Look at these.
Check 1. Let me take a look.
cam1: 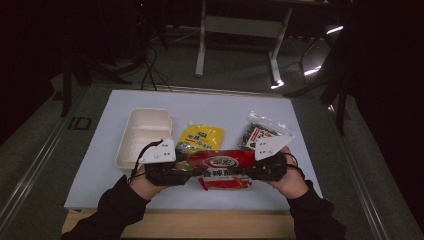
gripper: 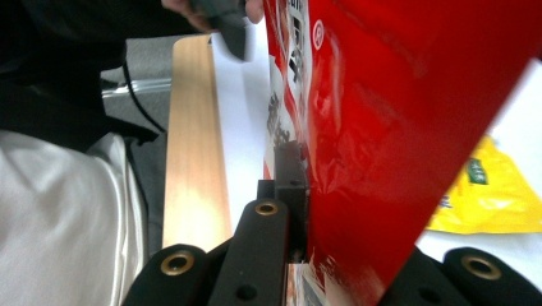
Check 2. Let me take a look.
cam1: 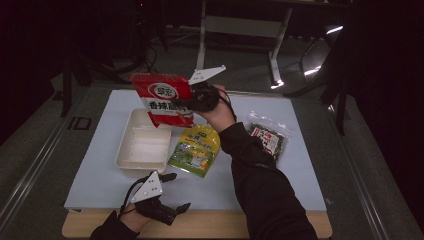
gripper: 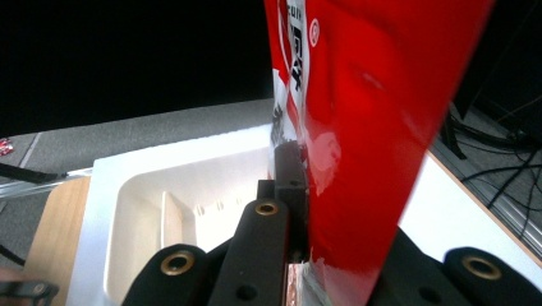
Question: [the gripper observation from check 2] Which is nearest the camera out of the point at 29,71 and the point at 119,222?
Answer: the point at 119,222

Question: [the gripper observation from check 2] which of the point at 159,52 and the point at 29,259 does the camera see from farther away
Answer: the point at 159,52

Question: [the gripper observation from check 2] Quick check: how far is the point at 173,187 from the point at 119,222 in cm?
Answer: 7.0cm

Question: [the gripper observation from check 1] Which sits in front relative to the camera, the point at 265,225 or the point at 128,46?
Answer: the point at 265,225

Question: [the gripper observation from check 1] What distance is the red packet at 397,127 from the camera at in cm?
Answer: 4.4cm

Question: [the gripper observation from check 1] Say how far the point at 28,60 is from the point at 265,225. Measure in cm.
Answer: 43.5cm

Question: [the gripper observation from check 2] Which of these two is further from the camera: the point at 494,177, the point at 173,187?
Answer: the point at 494,177

